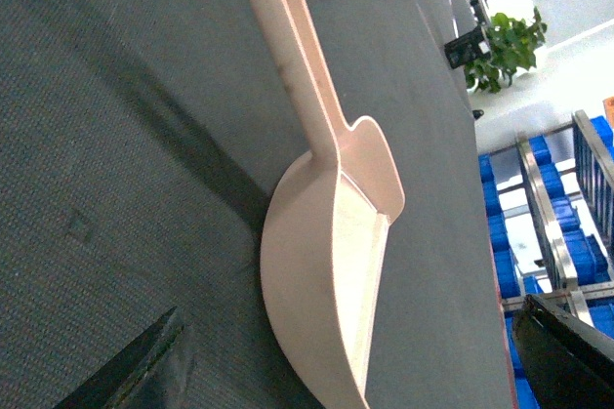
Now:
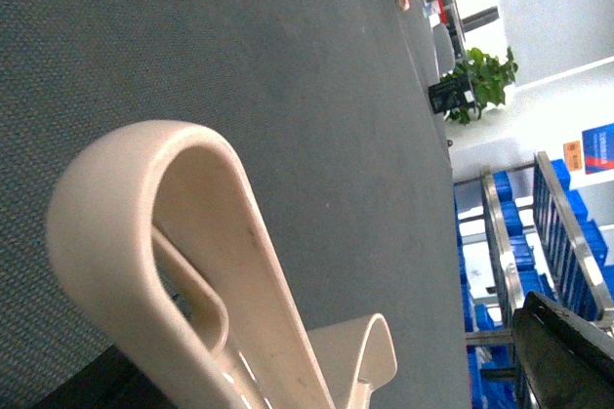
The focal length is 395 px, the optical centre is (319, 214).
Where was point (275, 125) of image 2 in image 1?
hidden
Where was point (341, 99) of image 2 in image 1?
[351, 28]
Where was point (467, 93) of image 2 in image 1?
[481, 44]
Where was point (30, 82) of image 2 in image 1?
out of view
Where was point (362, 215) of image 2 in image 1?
[376, 114]
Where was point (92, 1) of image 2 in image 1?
out of view
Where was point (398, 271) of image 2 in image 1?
[413, 169]
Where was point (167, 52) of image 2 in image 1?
out of view
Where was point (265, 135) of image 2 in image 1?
hidden
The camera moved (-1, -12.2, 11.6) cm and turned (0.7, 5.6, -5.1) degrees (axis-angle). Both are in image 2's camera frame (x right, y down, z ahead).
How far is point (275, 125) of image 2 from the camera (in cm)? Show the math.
Same point in image 1: hidden, so can't triangulate
Depth ~ 27.8 cm
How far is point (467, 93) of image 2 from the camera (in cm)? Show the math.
Same point in image 1: (481, 44)
Lens distortion: small
Without the rotation = (481, 44) rotated by (-0.7, -5.6, 5.1) degrees = (450, 68)
Shift in y = 68 - 93 = -25 px
Pixels from centre = 68 - 214 = -146 px
Depth = (focal length * move down - pixels from centre * move ahead) / shift = (395 * (-12.2) - (-146) * 11.6) / (-25) = (-4819 - (-1693.6)) / (-25) = -3125.4 / (-25) = 125.0 cm
